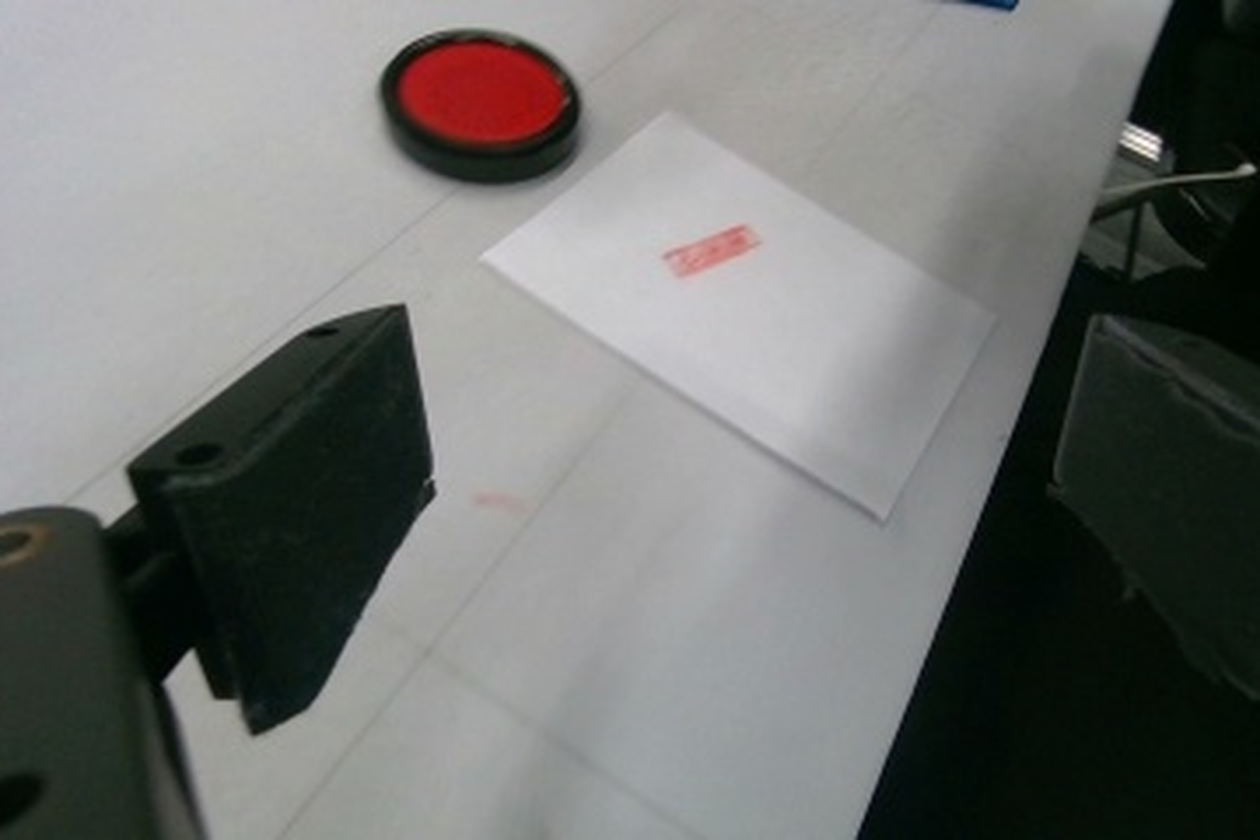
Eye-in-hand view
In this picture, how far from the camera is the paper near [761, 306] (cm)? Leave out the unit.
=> 25.6
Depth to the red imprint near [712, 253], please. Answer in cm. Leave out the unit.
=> 26.4
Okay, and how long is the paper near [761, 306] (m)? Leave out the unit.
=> 0.147
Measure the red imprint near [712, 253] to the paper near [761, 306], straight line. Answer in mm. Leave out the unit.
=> 27
